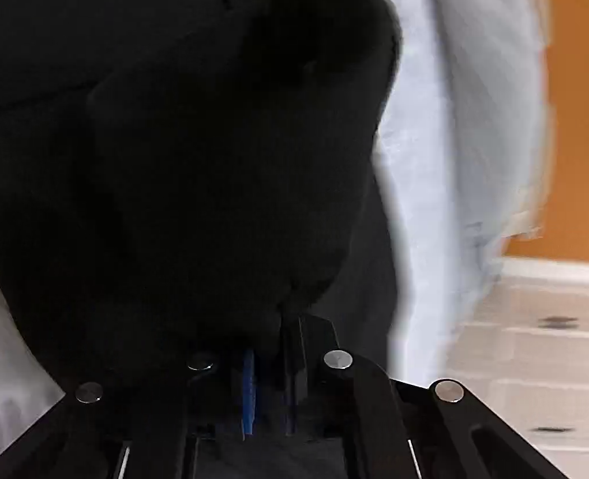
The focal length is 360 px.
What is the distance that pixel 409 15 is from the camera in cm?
46.1

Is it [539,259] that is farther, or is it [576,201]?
[539,259]

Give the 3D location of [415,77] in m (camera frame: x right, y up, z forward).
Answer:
(0.191, 0.243, 0.489)

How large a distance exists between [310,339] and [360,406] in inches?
1.19

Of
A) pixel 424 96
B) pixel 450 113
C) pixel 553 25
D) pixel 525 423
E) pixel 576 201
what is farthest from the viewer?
pixel 576 201

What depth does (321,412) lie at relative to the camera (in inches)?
2.92

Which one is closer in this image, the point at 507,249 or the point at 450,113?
the point at 450,113

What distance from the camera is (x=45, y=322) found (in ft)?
0.309

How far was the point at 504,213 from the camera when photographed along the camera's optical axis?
0.934 metres

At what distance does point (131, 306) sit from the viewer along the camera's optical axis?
0.108 metres

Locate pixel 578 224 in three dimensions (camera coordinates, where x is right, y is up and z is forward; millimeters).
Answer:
(1874, 39, 1806)

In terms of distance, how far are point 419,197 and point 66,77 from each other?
53.2 cm

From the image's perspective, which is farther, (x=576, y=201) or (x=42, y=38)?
(x=576, y=201)

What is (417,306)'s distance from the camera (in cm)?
66.1

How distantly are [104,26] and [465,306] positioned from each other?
150.6cm

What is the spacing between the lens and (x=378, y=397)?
7.1 cm

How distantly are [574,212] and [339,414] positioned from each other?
2.481m

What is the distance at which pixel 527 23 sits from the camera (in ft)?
1.884

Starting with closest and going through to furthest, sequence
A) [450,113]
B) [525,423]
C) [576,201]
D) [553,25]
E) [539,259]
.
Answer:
[450,113], [553,25], [525,423], [576,201], [539,259]

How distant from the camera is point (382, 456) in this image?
0.054m

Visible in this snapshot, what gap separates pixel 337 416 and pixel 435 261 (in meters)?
0.775

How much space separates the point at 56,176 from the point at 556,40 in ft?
6.724

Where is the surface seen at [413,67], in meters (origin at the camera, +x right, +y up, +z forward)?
(0.184, 0.254, 0.476)
